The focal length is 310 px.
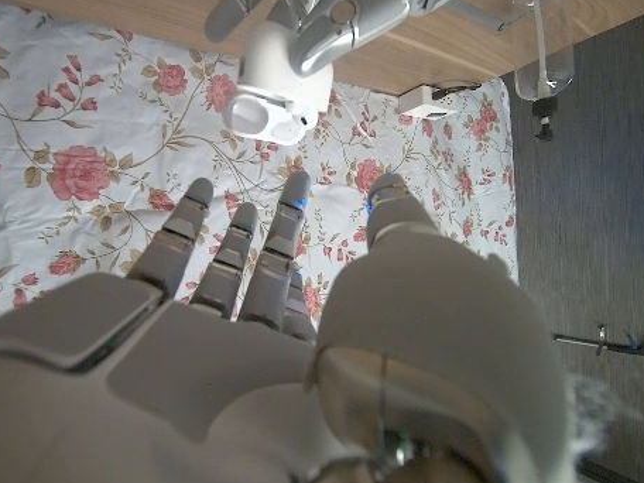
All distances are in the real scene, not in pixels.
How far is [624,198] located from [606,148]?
0.718 ft

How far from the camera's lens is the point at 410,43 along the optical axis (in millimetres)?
623

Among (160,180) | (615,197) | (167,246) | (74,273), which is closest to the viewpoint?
(167,246)

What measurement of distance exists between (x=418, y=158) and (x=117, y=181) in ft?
2.371

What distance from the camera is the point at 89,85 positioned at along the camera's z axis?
45.1 cm

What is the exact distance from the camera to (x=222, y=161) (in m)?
0.574

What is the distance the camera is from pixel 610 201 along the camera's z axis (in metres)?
1.597

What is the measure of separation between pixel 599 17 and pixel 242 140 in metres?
0.665

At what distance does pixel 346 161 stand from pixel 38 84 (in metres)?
0.570

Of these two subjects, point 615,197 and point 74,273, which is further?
point 615,197

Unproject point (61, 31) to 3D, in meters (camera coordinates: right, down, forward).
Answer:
(-0.388, -0.288, 0.429)

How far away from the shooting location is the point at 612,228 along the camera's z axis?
63.00 inches

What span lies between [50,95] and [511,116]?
134.1 centimetres

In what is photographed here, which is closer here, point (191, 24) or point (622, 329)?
point (191, 24)

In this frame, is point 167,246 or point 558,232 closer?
point 167,246

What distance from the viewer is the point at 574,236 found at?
1.666 metres

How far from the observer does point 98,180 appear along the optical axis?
46.1 centimetres

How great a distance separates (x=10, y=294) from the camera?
1.307ft

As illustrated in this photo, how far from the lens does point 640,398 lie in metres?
1.581

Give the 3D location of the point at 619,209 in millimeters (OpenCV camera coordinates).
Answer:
(1314, -128, 1583)

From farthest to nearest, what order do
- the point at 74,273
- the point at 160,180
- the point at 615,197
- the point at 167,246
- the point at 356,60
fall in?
the point at 615,197 → the point at 356,60 → the point at 160,180 → the point at 74,273 → the point at 167,246

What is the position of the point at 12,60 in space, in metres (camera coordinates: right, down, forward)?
(-0.437, -0.236, 0.397)

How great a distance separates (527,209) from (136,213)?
6.058ft
